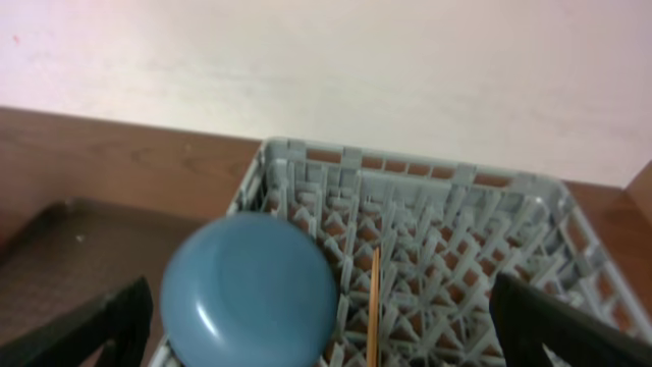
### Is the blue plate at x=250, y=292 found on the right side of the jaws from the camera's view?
no

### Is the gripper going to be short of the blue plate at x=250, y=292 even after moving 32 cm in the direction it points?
no

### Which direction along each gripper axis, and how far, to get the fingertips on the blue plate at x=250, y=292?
7.2 cm to the left; 16.0 cm down; 17.6 cm forward

